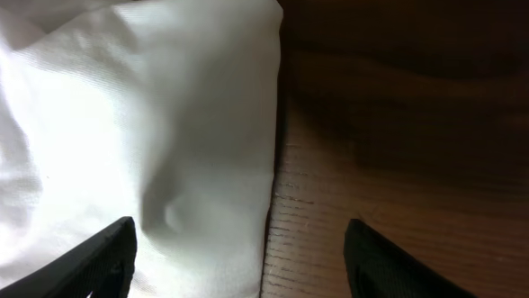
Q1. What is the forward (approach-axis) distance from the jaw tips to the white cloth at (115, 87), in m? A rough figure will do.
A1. 0.04 m.

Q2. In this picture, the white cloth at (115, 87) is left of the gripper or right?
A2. Left.

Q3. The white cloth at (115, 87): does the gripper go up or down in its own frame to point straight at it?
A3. Up.

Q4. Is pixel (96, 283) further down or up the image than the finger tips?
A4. Down.

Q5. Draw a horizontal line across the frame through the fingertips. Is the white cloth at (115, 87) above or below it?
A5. Above.

